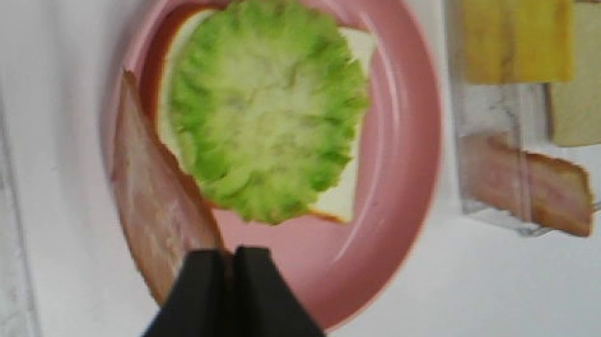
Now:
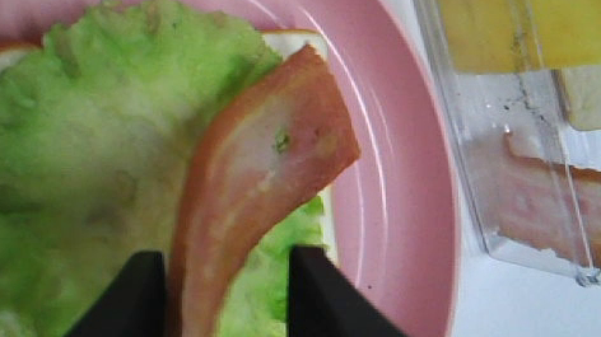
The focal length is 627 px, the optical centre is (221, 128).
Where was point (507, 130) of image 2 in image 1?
[491, 125]
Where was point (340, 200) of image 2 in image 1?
[366, 140]
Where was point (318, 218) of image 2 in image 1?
[350, 142]
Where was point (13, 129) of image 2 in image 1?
[205, 48]
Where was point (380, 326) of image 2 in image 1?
on the gripper
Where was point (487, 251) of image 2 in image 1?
[466, 212]
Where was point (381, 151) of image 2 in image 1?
[400, 117]
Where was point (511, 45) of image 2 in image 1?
[500, 64]
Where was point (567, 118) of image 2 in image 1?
[551, 135]
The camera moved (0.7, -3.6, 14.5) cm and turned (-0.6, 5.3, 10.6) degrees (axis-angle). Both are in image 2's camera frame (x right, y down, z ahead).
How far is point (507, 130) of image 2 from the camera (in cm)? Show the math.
In image 1: (491, 125)
Lens distortion: small
Without the rotation = (491, 125) rotated by (0.6, -5.3, -10.6) degrees = (420, 76)
Shift in x = 420 - 507 = -87 px
Pixels from centre = 420 - 221 = 199 px
Depth = (focal length * move right - pixels from centre * move ahead) / shift = (627 * 0.7 - 199 * 14.5) / (-87) = (438.9 - 2885.5) / (-87) = -2446.6 / (-87) = 28.1 cm
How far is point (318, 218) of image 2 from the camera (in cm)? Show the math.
In image 1: (350, 142)
Lens distortion: small
Without the rotation = (350, 142) rotated by (0.6, -5.3, -10.6) degrees = (291, 117)
Shift in y = 117 - 218 = -101 px
Pixels from centre = 117 - 128 = -11 px
Depth = (focal length * move down - pixels from centre * move ahead) / shift = (627 * (-3.6) - (-11) * 14.5) / (-101) = (-2257.2 - (-159.5)) / (-101) = -2097.7 / (-101) = 20.8 cm
